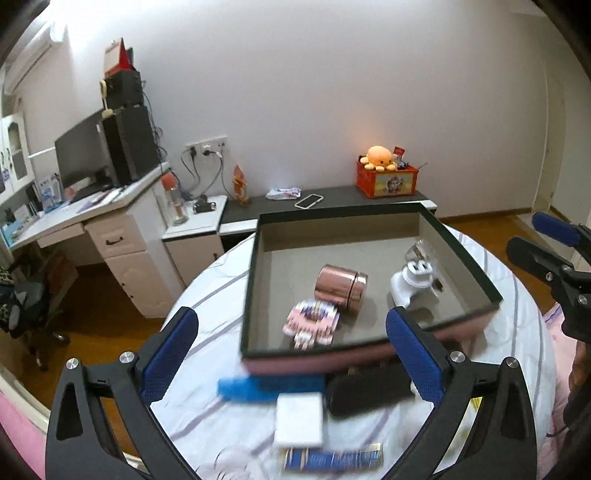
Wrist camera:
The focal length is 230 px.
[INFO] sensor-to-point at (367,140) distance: 1.203 m
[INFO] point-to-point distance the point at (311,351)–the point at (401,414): 0.112 m
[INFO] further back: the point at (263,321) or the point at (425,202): the point at (425,202)
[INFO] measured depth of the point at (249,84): 0.964 m
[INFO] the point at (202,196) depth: 1.234 m
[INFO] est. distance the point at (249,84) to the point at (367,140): 0.745 m
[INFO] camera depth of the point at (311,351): 0.166 m
